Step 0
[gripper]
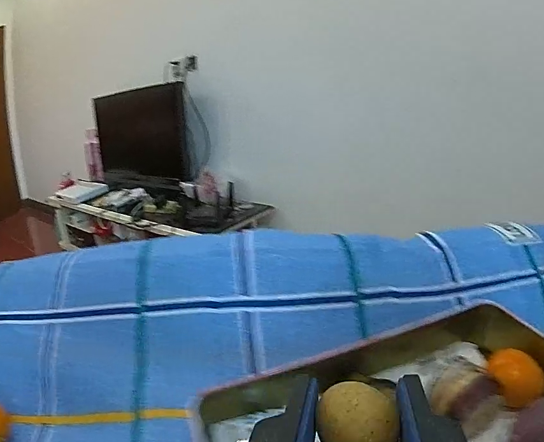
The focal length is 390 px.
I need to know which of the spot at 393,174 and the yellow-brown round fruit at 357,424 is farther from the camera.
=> the spot at 393,174
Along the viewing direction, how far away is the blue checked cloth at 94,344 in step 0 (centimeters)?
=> 24.9 centimetres
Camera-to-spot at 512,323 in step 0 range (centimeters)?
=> 20.3 centimetres
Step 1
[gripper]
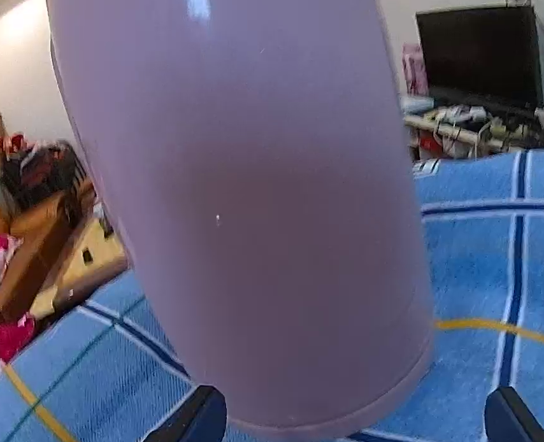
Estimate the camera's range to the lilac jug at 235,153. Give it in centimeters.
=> 10.5 centimetres
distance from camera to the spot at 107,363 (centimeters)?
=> 20.3 centimetres
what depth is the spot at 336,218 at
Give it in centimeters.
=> 11.7 centimetres
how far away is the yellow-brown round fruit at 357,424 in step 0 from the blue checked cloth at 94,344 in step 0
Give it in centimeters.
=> 21.9 centimetres
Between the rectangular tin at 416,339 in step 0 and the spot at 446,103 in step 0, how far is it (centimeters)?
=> 103.5 centimetres
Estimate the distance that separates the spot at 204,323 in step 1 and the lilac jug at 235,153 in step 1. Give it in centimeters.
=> 6.0 centimetres
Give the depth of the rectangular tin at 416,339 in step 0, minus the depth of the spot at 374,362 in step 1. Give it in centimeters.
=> 8.0 centimetres
